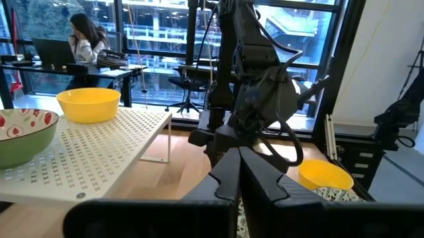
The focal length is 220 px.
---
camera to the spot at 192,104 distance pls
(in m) about 2.94 m
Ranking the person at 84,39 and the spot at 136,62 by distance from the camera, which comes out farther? the spot at 136,62
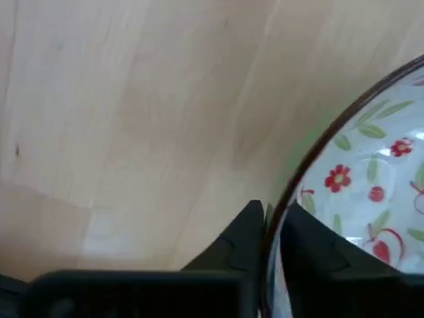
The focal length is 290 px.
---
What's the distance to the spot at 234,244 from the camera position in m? about 0.07 m
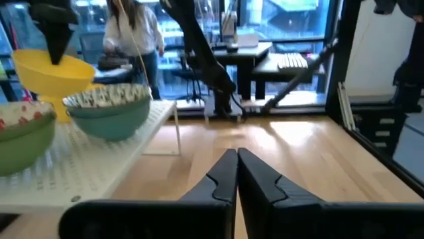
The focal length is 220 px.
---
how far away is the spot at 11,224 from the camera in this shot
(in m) about 0.36 m
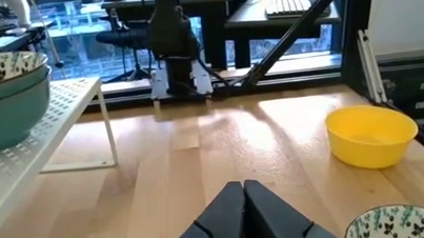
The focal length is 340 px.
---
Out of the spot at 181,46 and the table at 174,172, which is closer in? the table at 174,172
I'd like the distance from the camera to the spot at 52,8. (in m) about 2.96 m
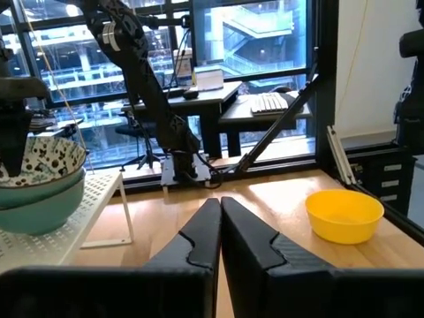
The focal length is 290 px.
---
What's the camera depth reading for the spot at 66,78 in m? about 2.99 m
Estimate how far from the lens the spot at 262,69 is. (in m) about 3.31 m
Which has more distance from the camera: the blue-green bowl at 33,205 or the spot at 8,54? the spot at 8,54
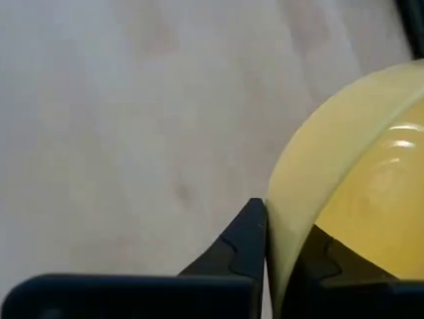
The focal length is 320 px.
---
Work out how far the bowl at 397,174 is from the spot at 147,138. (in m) about 0.21 m
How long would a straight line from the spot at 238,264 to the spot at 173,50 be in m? about 0.24 m
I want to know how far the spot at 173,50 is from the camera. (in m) about 0.27 m
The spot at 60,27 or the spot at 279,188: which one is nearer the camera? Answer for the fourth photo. the spot at 279,188
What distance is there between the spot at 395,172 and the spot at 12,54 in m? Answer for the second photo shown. about 0.18 m
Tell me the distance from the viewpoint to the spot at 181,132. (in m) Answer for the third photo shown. about 0.66 m
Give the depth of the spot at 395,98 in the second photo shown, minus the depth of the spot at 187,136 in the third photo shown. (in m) -0.52 m
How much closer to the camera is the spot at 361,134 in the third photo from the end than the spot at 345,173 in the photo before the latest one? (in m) 0.16 m
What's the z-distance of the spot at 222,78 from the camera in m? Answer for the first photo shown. about 0.66 m
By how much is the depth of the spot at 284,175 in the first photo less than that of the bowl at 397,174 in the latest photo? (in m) 0.04 m
